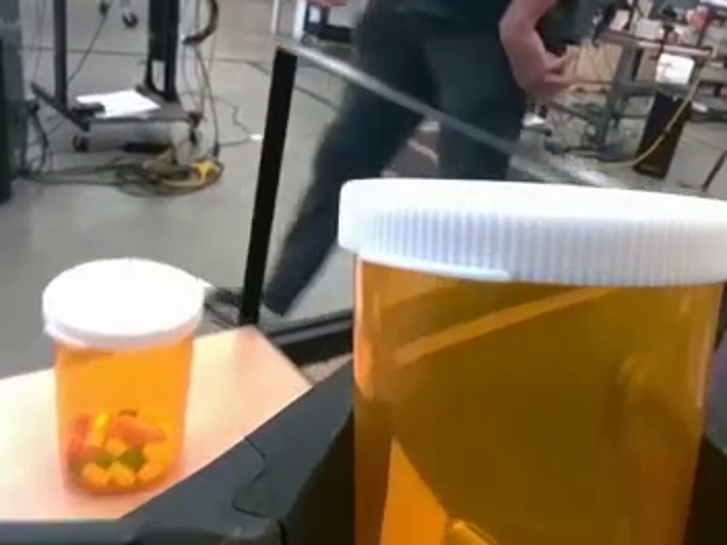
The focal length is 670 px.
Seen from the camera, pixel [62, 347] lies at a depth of 0.205 m.
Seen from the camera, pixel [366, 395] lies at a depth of 0.082 m.
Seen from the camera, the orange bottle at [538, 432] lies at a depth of 0.071 m.
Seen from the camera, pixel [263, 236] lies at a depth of 0.313 m.
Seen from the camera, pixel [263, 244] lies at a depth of 0.316 m.
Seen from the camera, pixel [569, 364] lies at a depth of 0.069 m.
